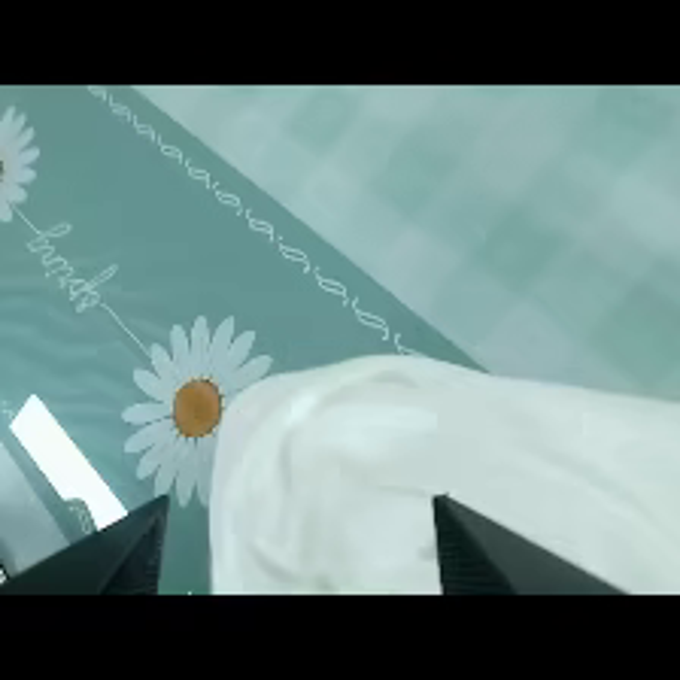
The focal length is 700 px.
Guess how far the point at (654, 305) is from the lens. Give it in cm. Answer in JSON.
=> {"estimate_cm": 32.7}
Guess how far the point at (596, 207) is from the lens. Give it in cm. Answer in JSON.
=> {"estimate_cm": 34.6}
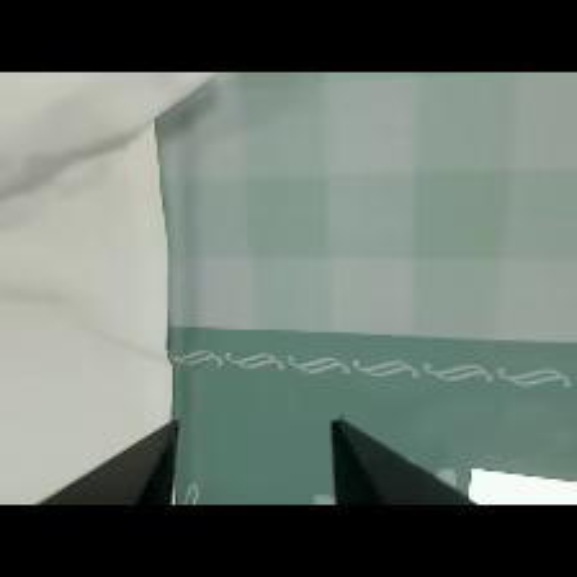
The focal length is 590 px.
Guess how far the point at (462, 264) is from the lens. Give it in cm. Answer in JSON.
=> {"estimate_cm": 29.3}
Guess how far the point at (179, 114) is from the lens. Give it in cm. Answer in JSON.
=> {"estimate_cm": 29.8}
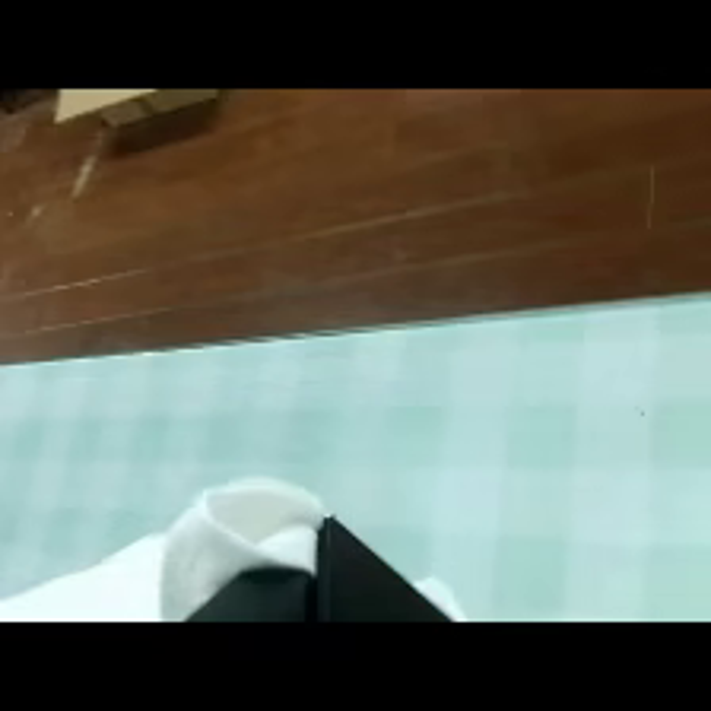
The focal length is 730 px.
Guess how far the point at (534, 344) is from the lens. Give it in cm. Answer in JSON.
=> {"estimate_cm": 45.0}
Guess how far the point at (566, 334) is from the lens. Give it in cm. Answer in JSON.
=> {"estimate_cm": 44.1}
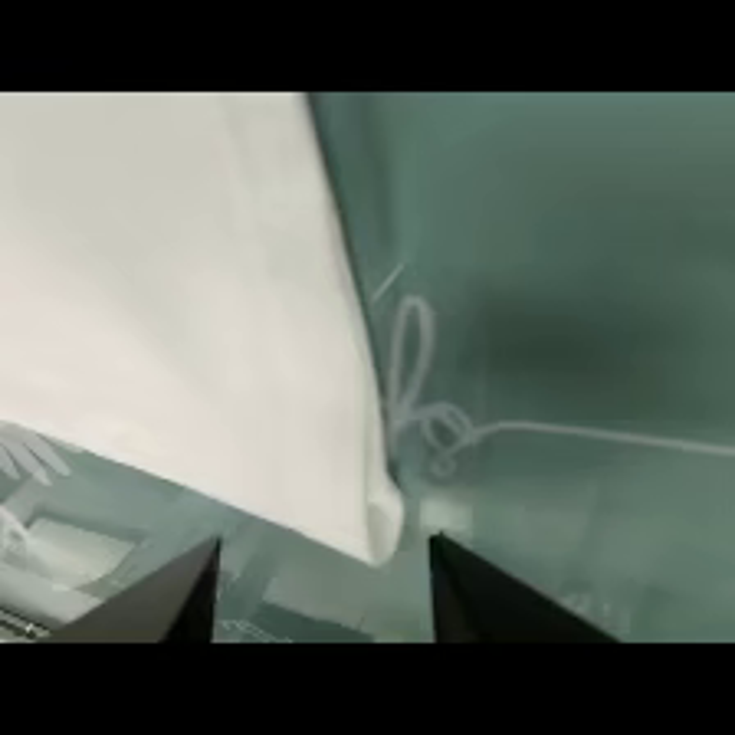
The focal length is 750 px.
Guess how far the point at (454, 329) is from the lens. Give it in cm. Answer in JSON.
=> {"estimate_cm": 15.4}
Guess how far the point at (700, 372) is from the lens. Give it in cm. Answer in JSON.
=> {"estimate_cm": 13.4}
